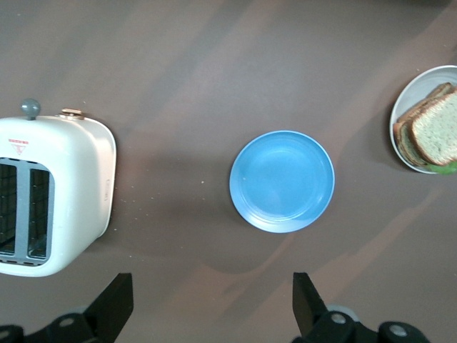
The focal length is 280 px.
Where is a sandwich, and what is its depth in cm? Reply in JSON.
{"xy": [437, 128], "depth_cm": 48.0}
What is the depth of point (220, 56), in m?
0.496
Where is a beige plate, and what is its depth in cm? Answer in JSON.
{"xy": [420, 83], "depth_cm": 51.4}
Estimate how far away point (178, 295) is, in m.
0.591
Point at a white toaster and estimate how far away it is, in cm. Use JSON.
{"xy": [64, 193], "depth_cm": 36.9}
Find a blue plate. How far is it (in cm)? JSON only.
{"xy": [282, 181], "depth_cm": 54.4}
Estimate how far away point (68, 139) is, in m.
0.366
